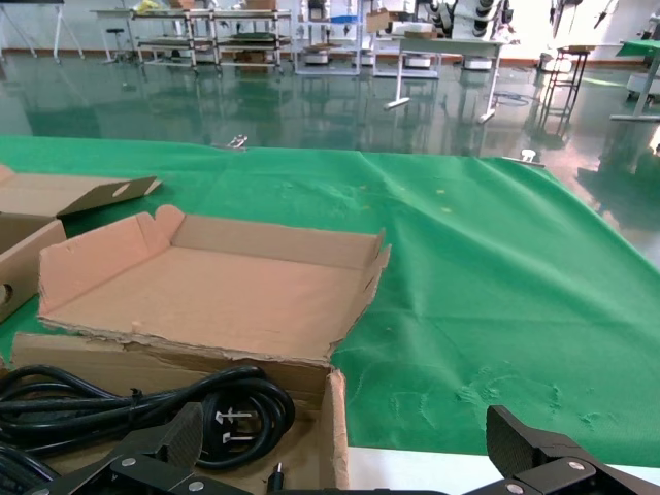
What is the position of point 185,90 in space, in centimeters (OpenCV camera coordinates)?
(-142.1, -153.9, 388.4)

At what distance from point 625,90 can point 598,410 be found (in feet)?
14.993

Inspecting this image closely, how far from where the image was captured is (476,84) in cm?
386.5

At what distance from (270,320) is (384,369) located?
95 millimetres

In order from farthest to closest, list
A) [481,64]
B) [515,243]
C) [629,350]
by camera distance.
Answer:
1. [481,64]
2. [515,243]
3. [629,350]

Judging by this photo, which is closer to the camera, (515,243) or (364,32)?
(515,243)

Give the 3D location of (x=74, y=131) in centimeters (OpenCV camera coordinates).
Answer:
(-189.7, -86.9, 294.8)

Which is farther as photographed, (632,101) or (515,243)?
(632,101)

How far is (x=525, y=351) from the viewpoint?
1.050ft

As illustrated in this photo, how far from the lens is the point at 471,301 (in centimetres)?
37.3

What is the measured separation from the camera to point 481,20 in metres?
2.539

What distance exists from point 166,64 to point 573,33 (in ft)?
14.536

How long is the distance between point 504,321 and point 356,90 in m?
3.763

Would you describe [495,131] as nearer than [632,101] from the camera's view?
Yes

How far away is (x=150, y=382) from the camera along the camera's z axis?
280 mm

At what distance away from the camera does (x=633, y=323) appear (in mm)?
345

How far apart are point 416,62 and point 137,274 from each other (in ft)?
14.235

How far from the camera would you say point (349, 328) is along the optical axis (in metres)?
0.273

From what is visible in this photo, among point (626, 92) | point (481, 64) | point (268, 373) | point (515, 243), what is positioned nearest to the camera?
point (268, 373)

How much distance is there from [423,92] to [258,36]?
1.959m

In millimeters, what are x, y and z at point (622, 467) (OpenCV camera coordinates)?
(171, 129, 235)

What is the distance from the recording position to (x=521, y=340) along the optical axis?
13.00 inches

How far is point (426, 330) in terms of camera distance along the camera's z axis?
342mm
